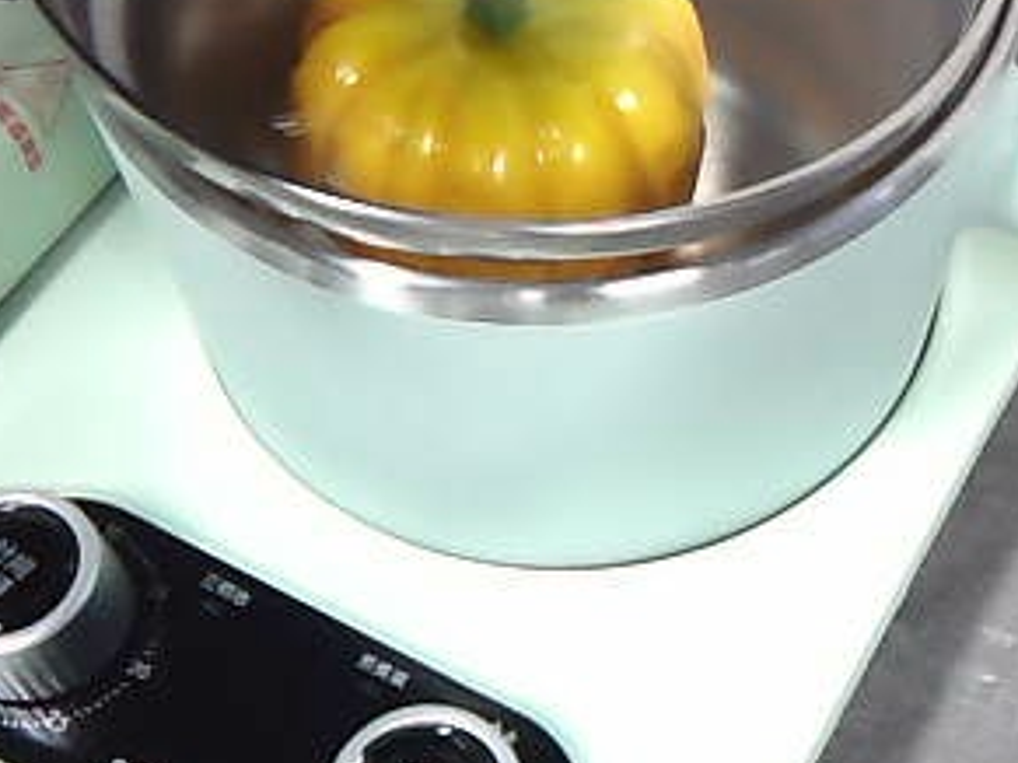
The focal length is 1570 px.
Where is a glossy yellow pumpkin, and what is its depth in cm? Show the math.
Position in the image: (495, 68)
Edges: (302, 59), (704, 59)
Size in pixels = 704 − 302 = 402 px
Actual size ≈ 7.3 cm
Distance = focal length × actual size ÷ size in pixels = 1570 × 7.3 ÷ 402 = 28.5 cm
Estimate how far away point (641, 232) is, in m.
0.215
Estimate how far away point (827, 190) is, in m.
0.225
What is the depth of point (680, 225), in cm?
21.6
